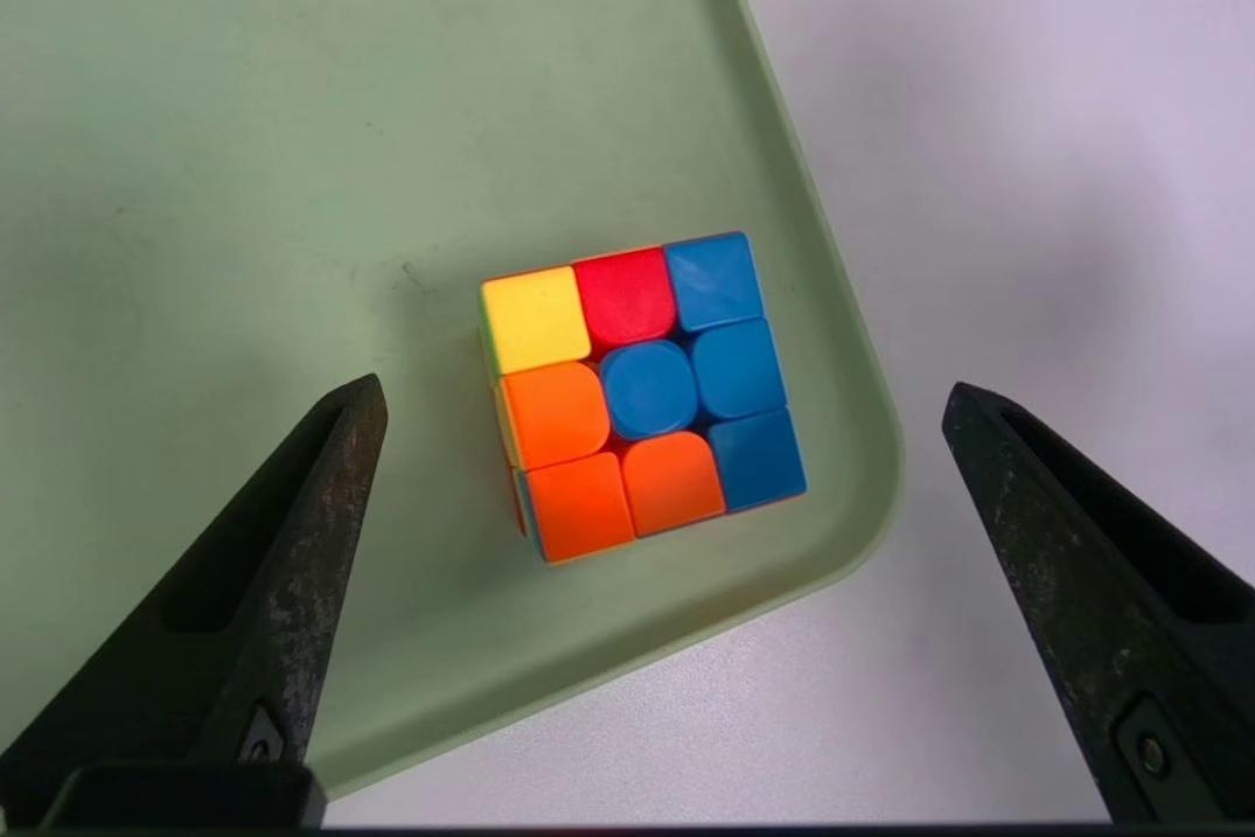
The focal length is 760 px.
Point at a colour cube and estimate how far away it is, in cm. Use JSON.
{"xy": [646, 427], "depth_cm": 14.7}
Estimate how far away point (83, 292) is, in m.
0.18
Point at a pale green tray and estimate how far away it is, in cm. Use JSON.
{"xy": [204, 194], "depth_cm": 18.6}
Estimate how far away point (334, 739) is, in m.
0.18
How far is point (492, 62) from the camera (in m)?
0.20
